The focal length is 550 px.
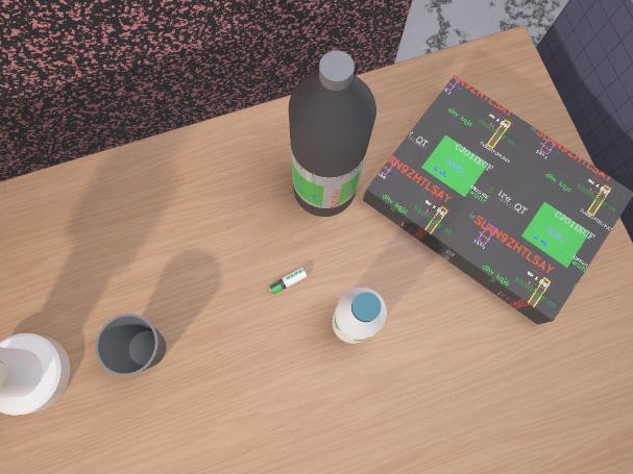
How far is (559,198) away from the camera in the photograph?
0.726 meters

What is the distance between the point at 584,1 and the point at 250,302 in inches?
25.70

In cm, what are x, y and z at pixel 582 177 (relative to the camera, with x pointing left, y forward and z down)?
(-35.2, 73.4, -7.9)

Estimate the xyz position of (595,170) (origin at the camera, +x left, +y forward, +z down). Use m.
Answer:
(-0.372, 0.737, -0.089)

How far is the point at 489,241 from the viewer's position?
27.94 inches

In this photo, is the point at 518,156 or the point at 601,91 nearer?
the point at 518,156

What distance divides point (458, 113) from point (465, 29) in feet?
4.048

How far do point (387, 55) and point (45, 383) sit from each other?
114.8cm

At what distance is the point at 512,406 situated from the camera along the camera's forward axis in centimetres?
70.8

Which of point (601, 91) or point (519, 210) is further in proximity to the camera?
point (601, 91)

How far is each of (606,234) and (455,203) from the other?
7.78 inches

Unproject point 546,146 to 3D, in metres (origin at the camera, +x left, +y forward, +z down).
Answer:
(-0.310, 0.744, -0.122)

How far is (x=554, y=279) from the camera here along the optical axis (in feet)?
2.293

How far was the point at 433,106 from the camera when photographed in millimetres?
755

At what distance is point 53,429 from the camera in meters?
0.691

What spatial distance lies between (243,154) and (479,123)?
1.077 feet

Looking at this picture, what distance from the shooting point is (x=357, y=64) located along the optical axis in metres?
1.447

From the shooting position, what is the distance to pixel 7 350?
61.9 cm

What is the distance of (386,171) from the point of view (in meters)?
0.730

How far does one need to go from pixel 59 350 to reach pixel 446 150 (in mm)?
561
